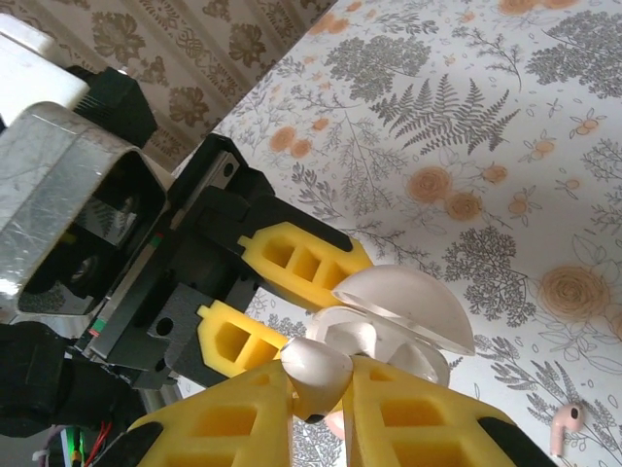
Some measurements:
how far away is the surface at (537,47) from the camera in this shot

~14.4 in.

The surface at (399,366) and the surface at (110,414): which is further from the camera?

The surface at (110,414).

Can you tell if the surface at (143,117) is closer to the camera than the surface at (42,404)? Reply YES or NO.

YES.

